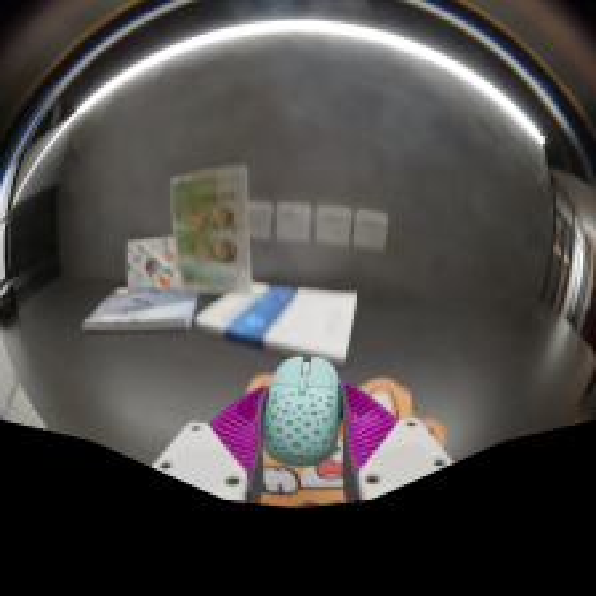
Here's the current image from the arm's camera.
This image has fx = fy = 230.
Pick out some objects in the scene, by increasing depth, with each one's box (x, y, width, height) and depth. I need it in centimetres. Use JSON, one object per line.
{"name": "orange cartoon mouse pad", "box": [245, 375, 202, 133], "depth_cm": 17.8}
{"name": "white book", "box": [82, 287, 115, 43], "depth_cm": 45.6}
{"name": "white book", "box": [194, 282, 163, 83], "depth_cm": 45.7}
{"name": "white wall socket", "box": [317, 205, 34, 42], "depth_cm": 57.6}
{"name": "white wall socket", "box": [277, 202, 34, 40], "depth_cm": 57.8}
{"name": "white wall socket", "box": [247, 202, 27, 40], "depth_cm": 57.8}
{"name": "white wall socket", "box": [354, 210, 34, 43], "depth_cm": 57.9}
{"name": "white patterned card", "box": [128, 237, 53, 53], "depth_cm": 59.9}

